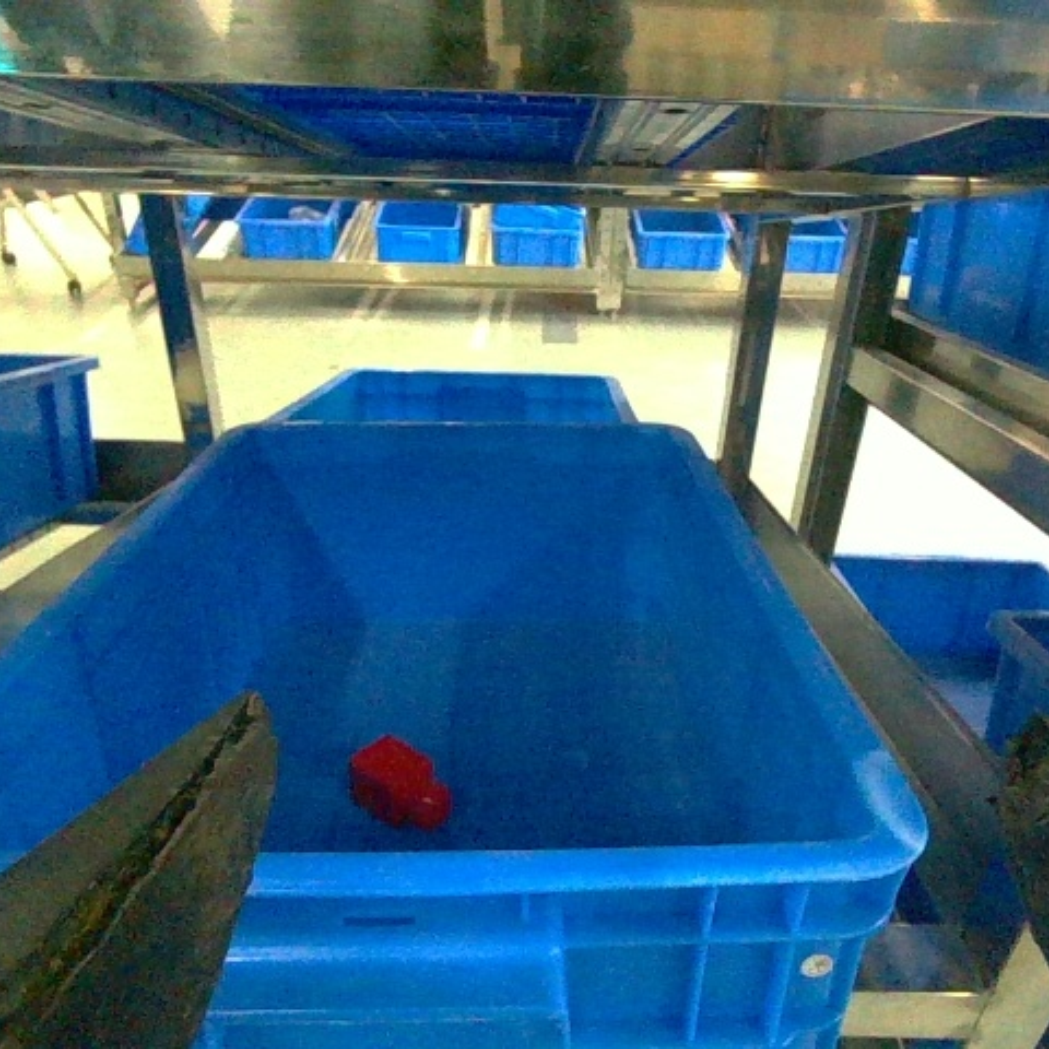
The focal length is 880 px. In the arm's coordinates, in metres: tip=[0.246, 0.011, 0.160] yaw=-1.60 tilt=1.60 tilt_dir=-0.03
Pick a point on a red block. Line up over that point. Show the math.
Red block: pixel (398, 779)
Going straight down, the gripper lands: below the image
Offset right in the image ~ -0.090 m
Offset up in the image ~ 0.277 m
Image right, in the arm's axes = (cos(yaw), sin(yaw)) = (cos(-1.60), sin(-1.60)) = (-0.029, -1.000)
Image up, in the arm's axes = (-sin(yaw), cos(yaw)) = (1.000, -0.029)
Move = offset right * image right + offset up * image up = -0.090 * (-0.029, -1.000) + 0.277 * (1.000, -0.029) = (0.280, 0.082) m
Goal = tip + move = (0.246, 0.011) + (0.280, 0.082) = (0.526, 0.093) m
Distance to move = sqrt(0.280**2 + 0.082**2) = 0.292 m
Lined up to begin with (within 0.02 m)? 0.292 >= 0.02, so no
